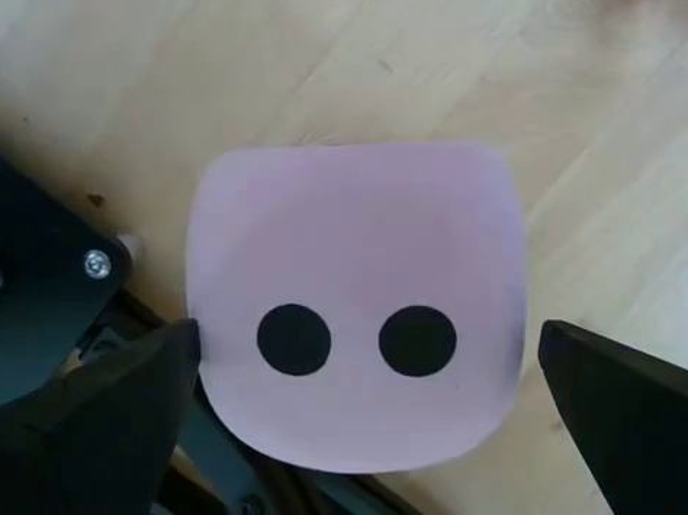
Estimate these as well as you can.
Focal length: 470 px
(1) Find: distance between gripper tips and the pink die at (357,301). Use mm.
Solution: 9 millimetres
